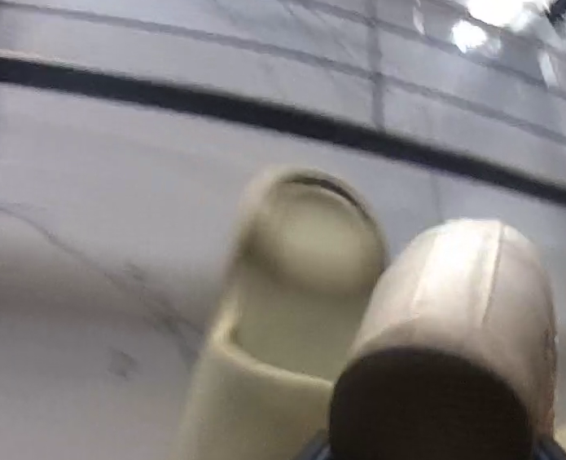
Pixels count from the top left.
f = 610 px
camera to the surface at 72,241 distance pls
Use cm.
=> 28.0 centimeters
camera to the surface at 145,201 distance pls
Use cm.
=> 30.3 centimeters
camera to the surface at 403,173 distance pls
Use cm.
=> 37.6 centimeters
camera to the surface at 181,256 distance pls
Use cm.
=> 29.7 centimeters
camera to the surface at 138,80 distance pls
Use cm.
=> 27.0 centimeters
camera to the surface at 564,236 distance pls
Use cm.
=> 41.4 centimeters
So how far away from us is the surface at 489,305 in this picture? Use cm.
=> 11.5 centimeters
